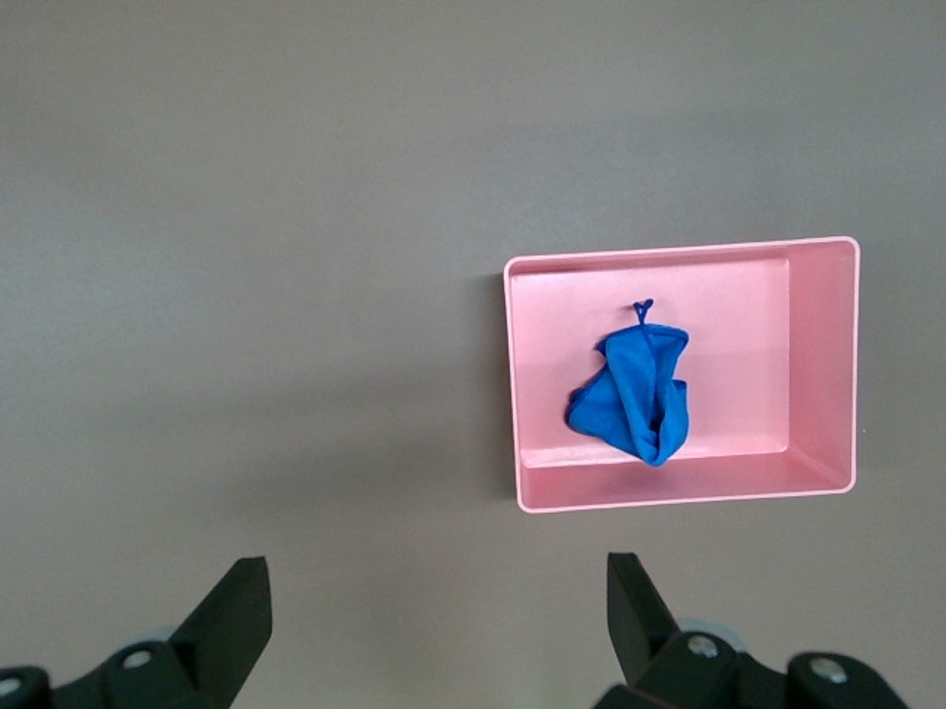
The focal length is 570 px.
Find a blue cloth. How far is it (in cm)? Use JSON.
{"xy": [631, 405], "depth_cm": 56.4}
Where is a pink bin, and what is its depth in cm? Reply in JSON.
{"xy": [766, 310], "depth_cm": 61.1}
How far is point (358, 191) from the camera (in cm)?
60.1
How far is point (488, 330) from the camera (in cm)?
61.9
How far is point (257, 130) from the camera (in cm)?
59.4
